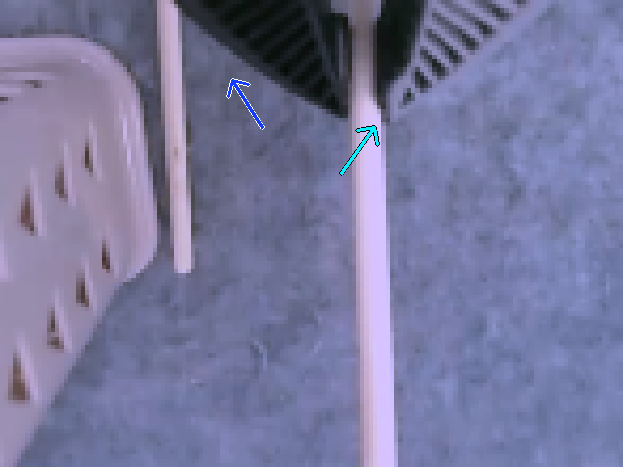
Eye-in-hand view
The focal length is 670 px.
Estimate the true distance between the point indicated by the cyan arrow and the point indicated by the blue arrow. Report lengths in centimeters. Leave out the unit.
8.4
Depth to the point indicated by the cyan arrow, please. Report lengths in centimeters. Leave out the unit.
12.8
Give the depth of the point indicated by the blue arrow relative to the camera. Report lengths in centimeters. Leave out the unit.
19.9
